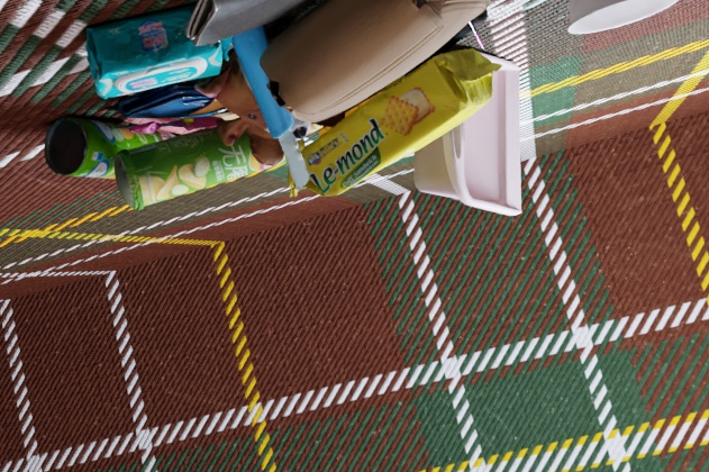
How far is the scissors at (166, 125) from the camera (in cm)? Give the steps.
Opposite edges: (123, 123), (219, 121)
Actual size parallel to the image plane ≈ 11.0 cm
Size in pixels = √((219 - 123)² + (123 - 121)²) = 96 px
Focal length ≈ 1030 px
Distance = focal length · actual size / size in pixels = 1030 · 11.0 / 96 = 118.0 cm
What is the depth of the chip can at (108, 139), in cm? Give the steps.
Opposite edges: (50, 124), (170, 137)
Actual size parallel to the image plane ≈ 14.8 cm
Size in pixels = √((170 - 50)² + (137 - 124)²) = 121 px
Distance = focal length · actual size / size in pixels = 1030 · 14.8 / 121 = 126.0 cm
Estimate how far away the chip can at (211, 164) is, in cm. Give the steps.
Opposite edges: (119, 192), (283, 159)
Actual size parallel to the image plane ≈ 19.5 cm
Size in pixels = √((283 - 119)² + (192 - 159)²) = 167 px
Distance = focal length · actual size / size in pixels = 1030 · 19.5 / 167 = 120.3 cm
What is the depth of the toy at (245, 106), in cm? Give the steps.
Opposite edges: (225, 62), (338, 122)
Actual size parallel to the image plane ≈ 13.5 cm
Size in pixels = √((338 - 225)² + (122 - 62)²) = 128 px
Distance = focal length · actual size / size in pixels = 1030 · 13.5 / 128 = 108.6 cm
